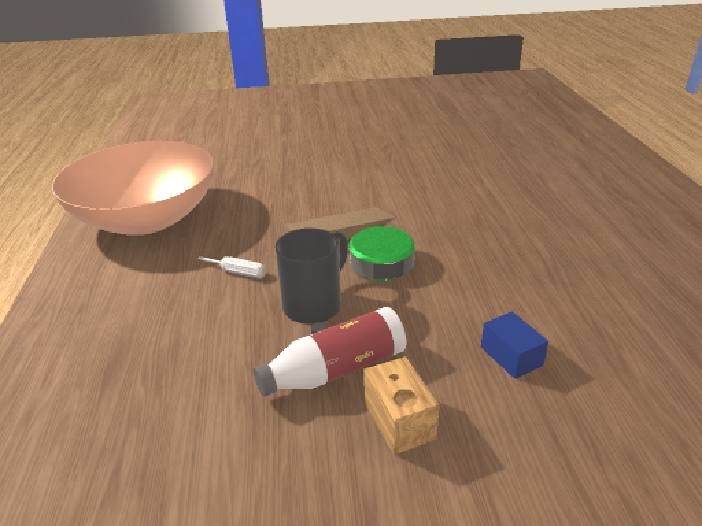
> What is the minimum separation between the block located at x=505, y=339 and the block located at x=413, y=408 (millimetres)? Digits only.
106
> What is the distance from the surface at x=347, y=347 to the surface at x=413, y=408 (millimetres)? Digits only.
101
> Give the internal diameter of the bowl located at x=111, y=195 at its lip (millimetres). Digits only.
218
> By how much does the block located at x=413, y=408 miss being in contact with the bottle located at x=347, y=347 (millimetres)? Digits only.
29
